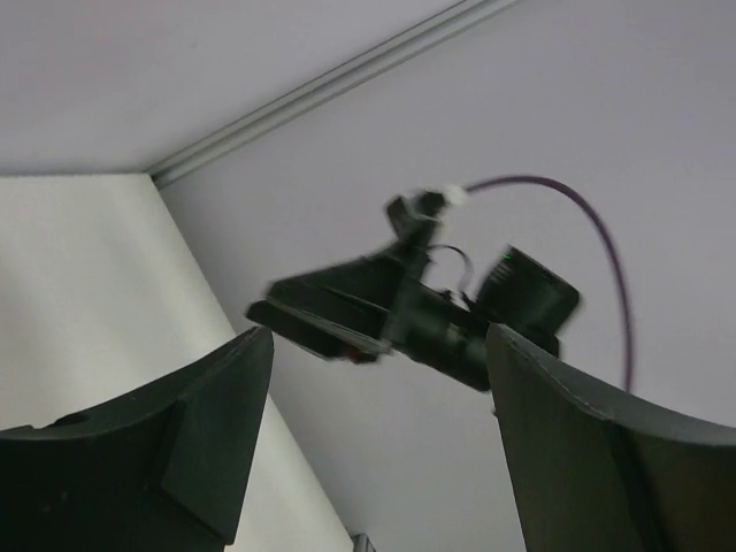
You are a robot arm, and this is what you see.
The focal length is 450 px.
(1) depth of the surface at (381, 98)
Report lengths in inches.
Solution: approx. 25.6 in
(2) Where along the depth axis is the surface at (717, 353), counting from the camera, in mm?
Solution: approx. 645 mm
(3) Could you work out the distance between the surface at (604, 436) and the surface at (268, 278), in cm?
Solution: approx. 69.8 cm
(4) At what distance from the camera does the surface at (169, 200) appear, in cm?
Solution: approx. 72.0 cm
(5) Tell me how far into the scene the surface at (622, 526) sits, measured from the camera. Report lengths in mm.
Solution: approx. 66 mm
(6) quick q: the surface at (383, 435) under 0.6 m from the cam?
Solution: nope
